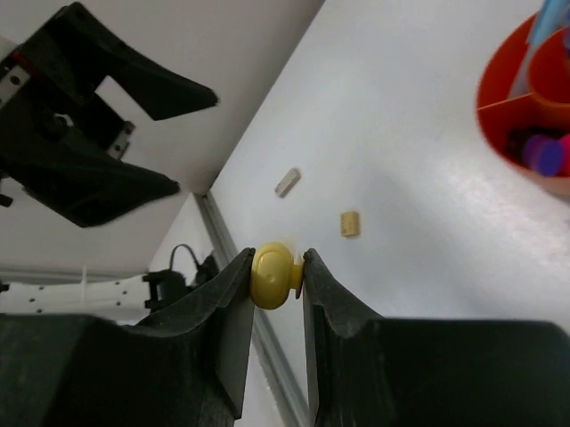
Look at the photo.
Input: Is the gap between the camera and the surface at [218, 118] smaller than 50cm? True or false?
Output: False
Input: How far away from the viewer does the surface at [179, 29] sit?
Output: Approximately 61.0cm
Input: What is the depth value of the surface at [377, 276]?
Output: Approximately 44.4cm
